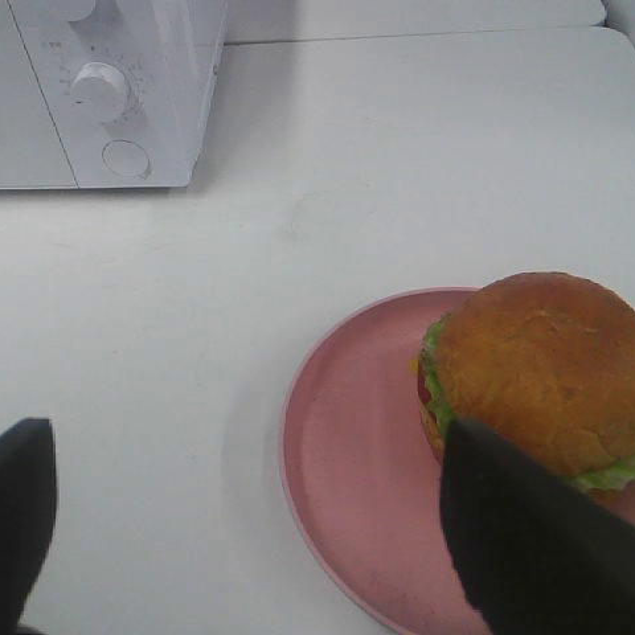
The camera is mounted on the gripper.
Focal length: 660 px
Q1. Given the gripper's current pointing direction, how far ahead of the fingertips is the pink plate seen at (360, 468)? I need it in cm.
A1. Roughly 20.1 cm.

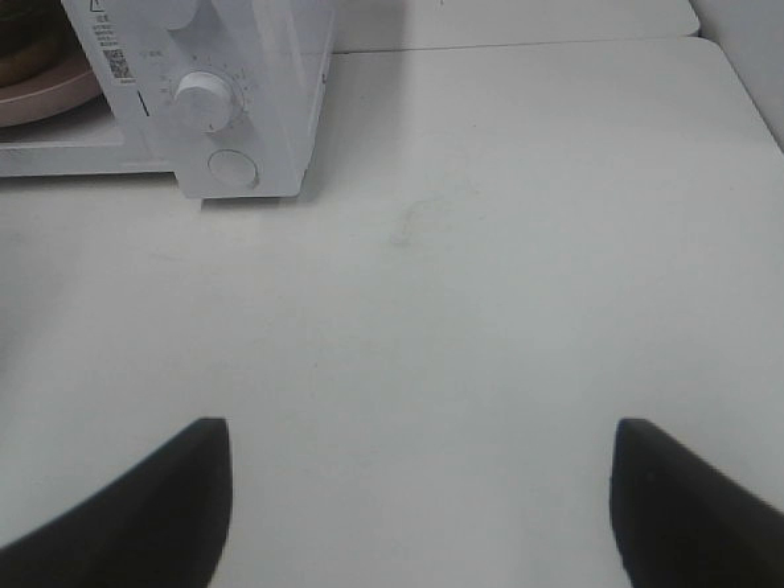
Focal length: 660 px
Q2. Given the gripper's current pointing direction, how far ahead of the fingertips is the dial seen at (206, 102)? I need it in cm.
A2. Roughly 35.8 cm.

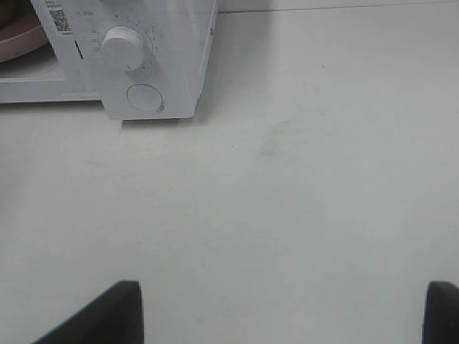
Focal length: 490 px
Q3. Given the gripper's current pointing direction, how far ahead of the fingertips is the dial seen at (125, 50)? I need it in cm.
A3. Roughly 35.8 cm.

